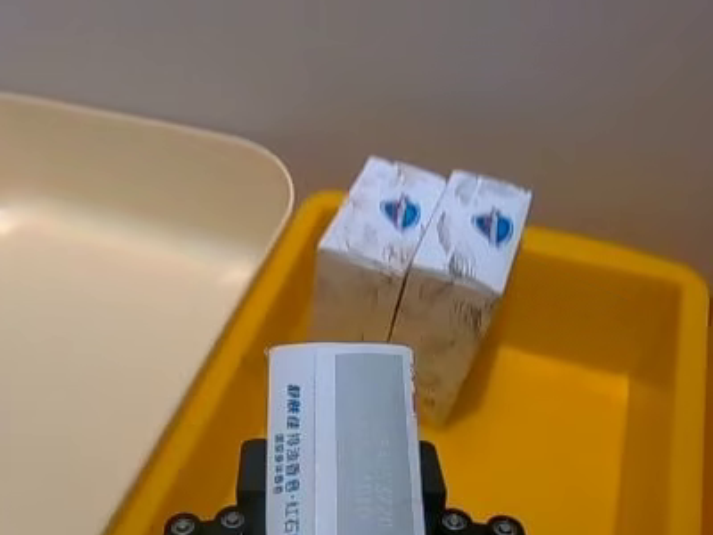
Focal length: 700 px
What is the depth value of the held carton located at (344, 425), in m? ~0.153 m
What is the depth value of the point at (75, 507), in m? ~0.298 m
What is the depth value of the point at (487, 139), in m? ~0.325 m
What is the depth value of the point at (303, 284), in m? ~0.322 m
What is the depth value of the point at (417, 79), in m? ~0.316 m
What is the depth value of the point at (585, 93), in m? ~0.297 m
